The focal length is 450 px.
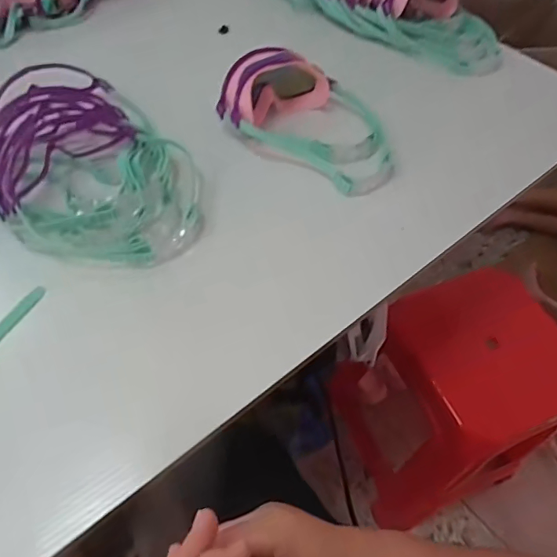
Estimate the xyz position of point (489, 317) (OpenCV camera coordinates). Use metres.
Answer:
(0.364, 0.067, 0.776)

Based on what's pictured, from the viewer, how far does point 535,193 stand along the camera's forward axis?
4.769ft

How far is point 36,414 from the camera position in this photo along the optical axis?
82.1 cm

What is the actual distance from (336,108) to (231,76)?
0.475 ft

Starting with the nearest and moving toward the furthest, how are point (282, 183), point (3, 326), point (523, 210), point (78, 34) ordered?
point (3, 326) < point (78, 34) < point (282, 183) < point (523, 210)

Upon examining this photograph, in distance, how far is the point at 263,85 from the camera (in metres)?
0.568

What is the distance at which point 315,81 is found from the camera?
0.577 m

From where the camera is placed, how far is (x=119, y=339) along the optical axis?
3.028 feet

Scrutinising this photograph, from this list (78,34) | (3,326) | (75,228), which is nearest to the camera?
(3,326)

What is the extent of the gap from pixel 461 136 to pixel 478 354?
42.8 cm

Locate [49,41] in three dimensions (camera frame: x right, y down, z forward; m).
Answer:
(-0.362, -0.373, 0.710)

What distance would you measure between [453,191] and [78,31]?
783 mm

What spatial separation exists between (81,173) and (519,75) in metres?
0.685

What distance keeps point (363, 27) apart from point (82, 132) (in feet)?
1.463

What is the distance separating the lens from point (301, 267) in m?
1.004

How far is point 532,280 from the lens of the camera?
129.5cm

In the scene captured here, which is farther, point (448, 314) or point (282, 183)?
point (282, 183)

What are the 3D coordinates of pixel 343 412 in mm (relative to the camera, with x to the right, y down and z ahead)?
(151, 311, 1049)

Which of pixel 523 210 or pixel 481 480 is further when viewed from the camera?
pixel 523 210

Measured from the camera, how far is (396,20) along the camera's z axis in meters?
0.665

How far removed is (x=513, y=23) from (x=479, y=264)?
34.76 inches

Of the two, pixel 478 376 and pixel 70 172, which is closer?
pixel 70 172

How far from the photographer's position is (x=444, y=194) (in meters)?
0.999
